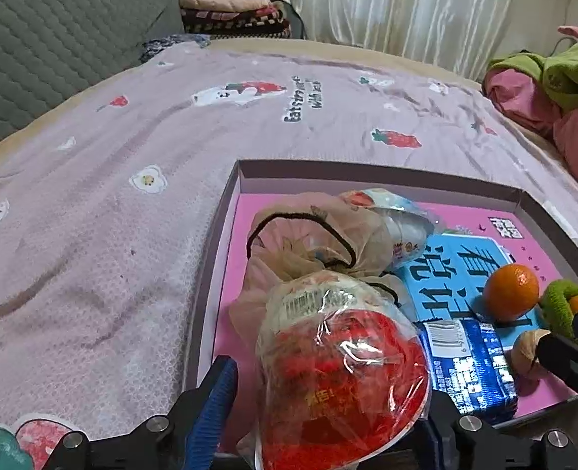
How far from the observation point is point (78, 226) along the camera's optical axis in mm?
213

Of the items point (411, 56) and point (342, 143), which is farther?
point (411, 56)

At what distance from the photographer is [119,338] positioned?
15.7 centimetres

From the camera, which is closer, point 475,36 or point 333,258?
point 333,258

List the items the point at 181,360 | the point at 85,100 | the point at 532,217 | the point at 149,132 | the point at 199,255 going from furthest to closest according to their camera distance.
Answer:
the point at 85,100
the point at 149,132
the point at 532,217
the point at 199,255
the point at 181,360

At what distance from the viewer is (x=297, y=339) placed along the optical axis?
0.276 ft

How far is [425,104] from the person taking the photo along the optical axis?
0.571 metres

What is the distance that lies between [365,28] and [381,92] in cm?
221.5

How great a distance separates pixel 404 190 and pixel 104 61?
101.2 centimetres

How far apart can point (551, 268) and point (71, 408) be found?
14.81 inches

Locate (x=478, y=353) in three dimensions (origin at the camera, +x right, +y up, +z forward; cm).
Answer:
(8.8, -5.3, 11.8)

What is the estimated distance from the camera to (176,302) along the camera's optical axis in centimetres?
17.6

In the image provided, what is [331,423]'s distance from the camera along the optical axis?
0.070 m

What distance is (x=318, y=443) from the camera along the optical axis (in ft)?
0.225

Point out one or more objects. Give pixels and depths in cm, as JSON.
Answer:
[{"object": "tray", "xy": [373, 175], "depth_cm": 27.4}]

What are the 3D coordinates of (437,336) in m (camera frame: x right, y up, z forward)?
(0.067, -0.044, 0.124)

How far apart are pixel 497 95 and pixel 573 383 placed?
3.249ft

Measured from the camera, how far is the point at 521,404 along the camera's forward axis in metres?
0.119
